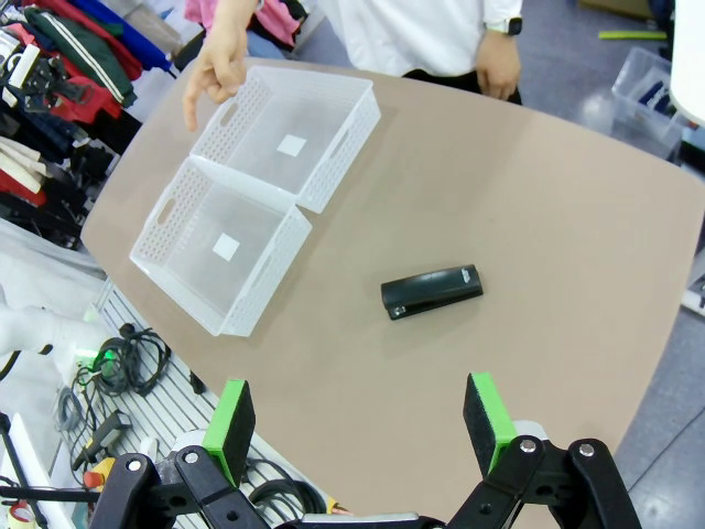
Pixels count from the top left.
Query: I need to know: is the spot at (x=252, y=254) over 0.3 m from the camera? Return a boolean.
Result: True
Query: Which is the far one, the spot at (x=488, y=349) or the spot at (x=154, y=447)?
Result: spot at (x=154, y=447)
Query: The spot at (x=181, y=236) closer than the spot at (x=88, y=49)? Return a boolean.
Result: True
